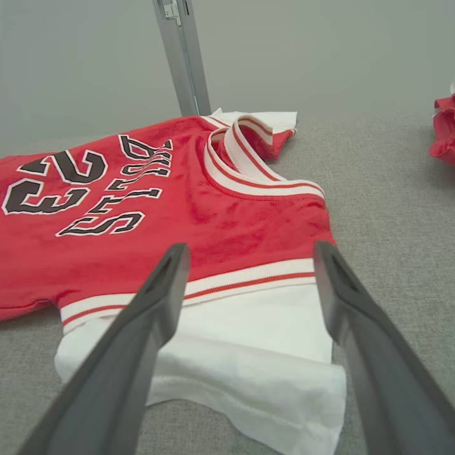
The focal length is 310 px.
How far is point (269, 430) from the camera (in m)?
0.139
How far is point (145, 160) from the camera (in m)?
0.340
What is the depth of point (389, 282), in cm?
18.9
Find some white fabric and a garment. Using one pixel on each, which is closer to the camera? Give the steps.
White fabric: at (243, 364), depth ~ 14.0 cm
Garment: at (52, 236), depth ~ 25.3 cm
Compare the depths: 14.0 < 25.3
Closer: white fabric
